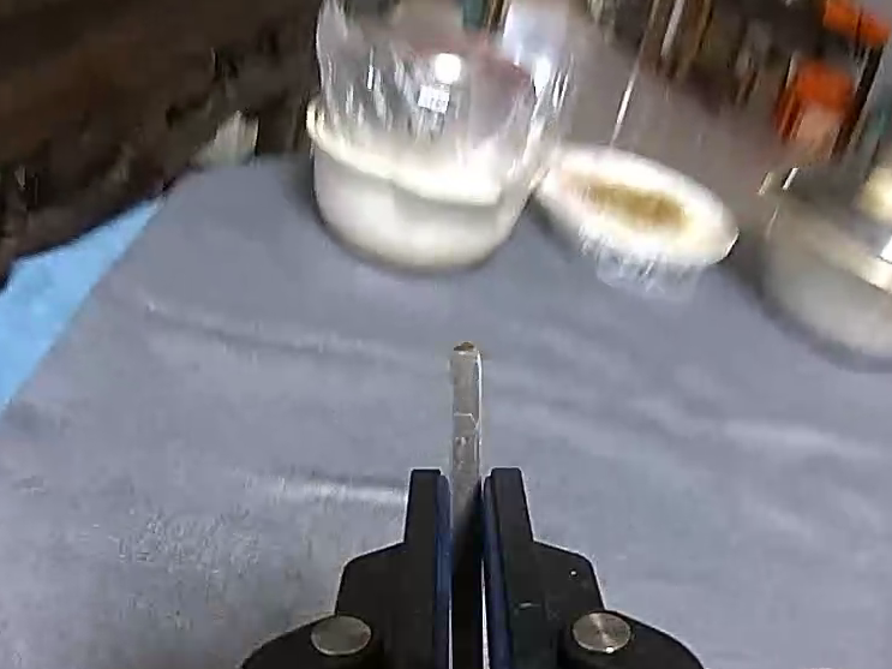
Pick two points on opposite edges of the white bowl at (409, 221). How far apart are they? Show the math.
True span ≈ 15.0 cm
Edges: (315, 168), (505, 238)
Apparent span = √((505 - 315)² + (238 - 168)²) = 202 px
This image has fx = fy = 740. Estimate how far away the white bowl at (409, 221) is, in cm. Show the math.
Depth = focal length · true span / apparent span = 740 · 15.0 / 202 = 55.0 cm
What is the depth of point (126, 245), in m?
0.475
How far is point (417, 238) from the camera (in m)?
0.520
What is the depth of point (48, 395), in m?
0.348
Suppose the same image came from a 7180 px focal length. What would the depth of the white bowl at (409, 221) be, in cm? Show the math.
Depth = focal length · true span / apparent span = 7180 · 15.0 / 202 = 533.2 cm
